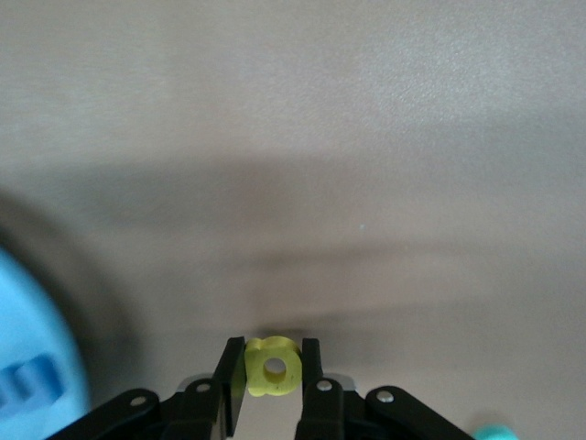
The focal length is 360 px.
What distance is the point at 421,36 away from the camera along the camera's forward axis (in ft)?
0.45

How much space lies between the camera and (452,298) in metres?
0.16

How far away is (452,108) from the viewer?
142 mm

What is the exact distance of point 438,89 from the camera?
0.14m

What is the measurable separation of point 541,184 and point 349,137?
0.08 metres

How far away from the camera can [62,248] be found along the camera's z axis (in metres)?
0.16

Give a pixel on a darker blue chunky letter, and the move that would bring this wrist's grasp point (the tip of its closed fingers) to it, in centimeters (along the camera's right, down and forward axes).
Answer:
(32, 385), offset (-11.3, 1.3, 0.1)

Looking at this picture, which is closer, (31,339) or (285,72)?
(285,72)

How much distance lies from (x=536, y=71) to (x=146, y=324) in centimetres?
20.0

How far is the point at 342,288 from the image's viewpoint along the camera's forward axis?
162 millimetres

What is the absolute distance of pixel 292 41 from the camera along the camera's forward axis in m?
0.14

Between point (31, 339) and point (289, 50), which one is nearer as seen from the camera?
point (289, 50)

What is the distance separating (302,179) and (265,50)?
0.172ft

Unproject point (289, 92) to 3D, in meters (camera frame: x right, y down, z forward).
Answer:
(-0.002, -0.053, 0.142)

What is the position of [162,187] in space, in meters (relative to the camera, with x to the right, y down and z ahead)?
(-0.058, -0.016, 0.153)

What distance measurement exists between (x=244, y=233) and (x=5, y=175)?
0.11 metres

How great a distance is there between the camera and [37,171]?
0.15 metres
